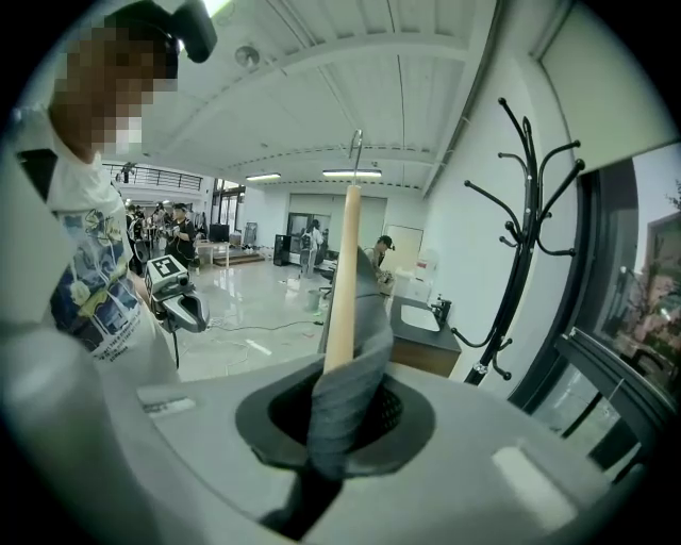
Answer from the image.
| range to the surface at (x=233, y=357) | 4.3 ft. |
| estimated depth of the surface at (x=253, y=332) | 5.7 ft. |
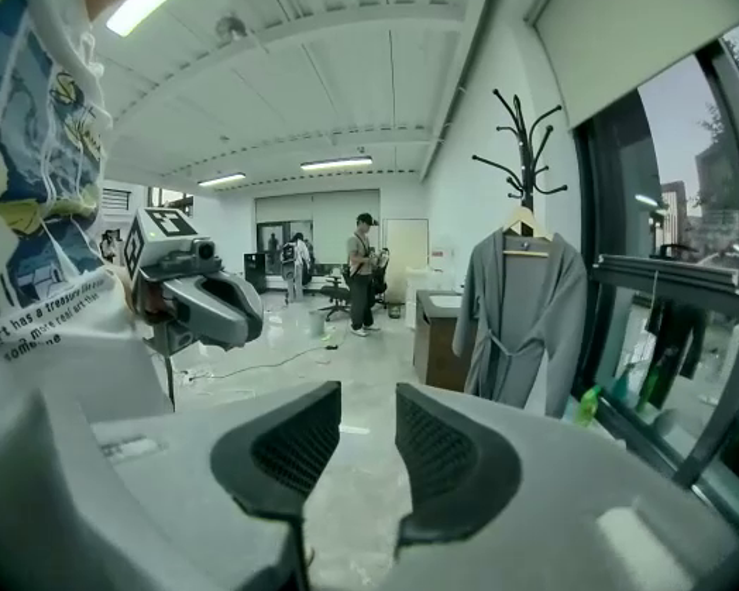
| range to the robe at (x=522, y=316) | 2.0 ft. |
| estimated depth of the surface at (x=446, y=131) | 7.7 ft. |
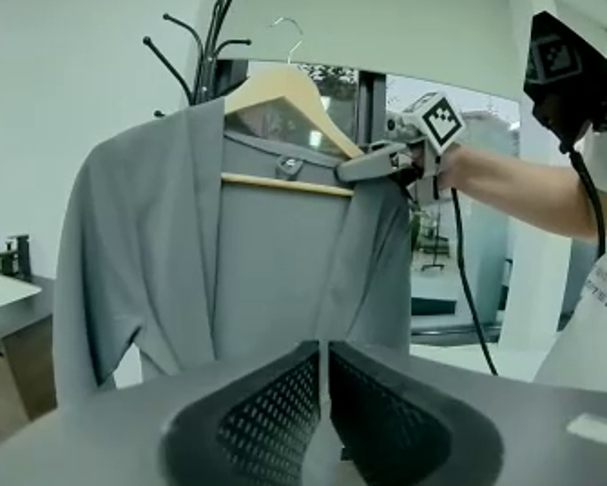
| range to the garment at (x=270, y=262) | 1.2 ft. |
| estimated depth of the surface at (x=129, y=167) | 1.0 ft. |
